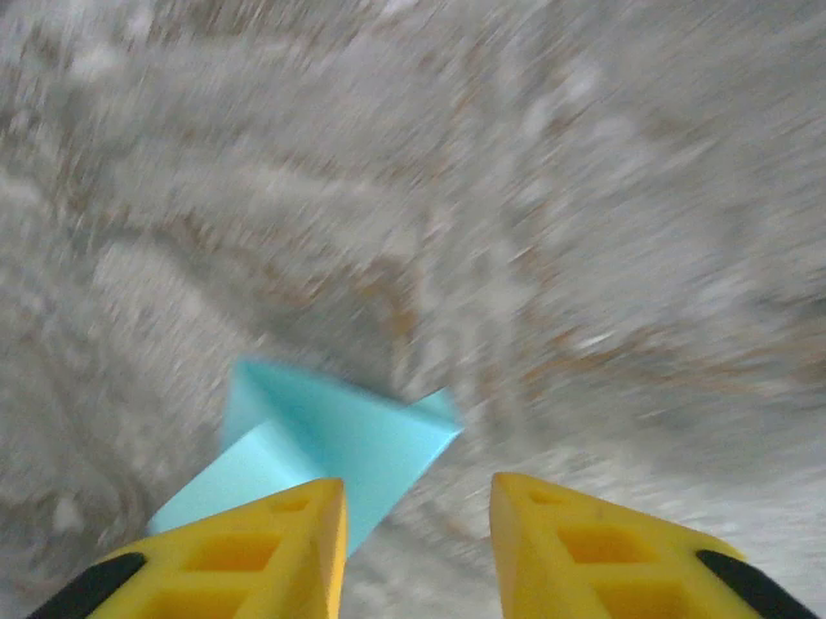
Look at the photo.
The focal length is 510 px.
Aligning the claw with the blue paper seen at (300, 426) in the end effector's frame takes 44 millimeters left and 48 millimeters down.
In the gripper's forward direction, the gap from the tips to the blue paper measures 83 millimeters.
